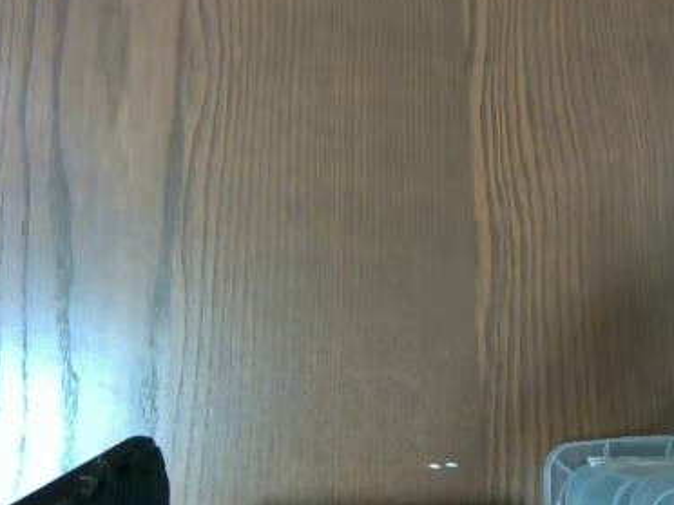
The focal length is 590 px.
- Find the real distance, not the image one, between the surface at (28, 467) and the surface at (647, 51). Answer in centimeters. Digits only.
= 49.3
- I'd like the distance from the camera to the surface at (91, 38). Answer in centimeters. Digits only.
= 38.8
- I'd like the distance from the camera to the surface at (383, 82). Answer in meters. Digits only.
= 0.399
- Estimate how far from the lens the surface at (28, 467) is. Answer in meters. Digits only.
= 0.338
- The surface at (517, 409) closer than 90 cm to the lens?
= Yes.
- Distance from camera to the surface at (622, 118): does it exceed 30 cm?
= Yes.
